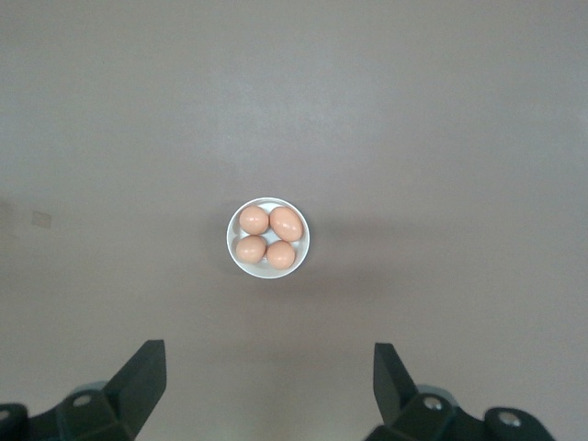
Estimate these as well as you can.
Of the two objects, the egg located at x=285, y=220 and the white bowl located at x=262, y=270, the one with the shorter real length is the egg.
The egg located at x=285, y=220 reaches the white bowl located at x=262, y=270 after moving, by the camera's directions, 34 millimetres left, 73 millimetres down and 18 millimetres forward.
